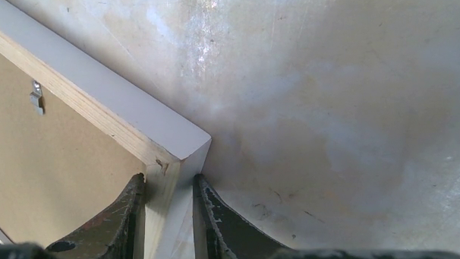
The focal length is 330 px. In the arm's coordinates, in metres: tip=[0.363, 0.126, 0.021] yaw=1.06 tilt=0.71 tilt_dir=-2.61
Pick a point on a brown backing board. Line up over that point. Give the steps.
Brown backing board: pixel (39, 166)
Going straight down, the gripper lands at: (180, 174)
Offset right in the image ≈ -0.120 m
Offset up in the image ≈ -0.046 m, ignoring height (the point only appears above the landing spot because of the viewpoint)
Image right, in the arm's axes = (cos(yaw), sin(yaw)) = (cos(1.06), sin(1.06)) = (0.489, 0.872)
Image up, in the arm's axes = (-sin(yaw), cos(yaw)) = (-0.872, 0.489)
Move = offset right * image right + offset up * image up = -0.120 * (0.489, 0.872) + (-0.046) * (-0.872, 0.489) = (-0.019, -0.127) m
Goal = tip + move = (0.363, 0.126) + (-0.019, -0.127) = (0.344, -0.001) m
Distance to move = sqrt((-0.019)^2 + (-0.127)^2) = 0.128 m
Lined up to begin with (within 0.02 m)? 0.128 >= 0.02, so no
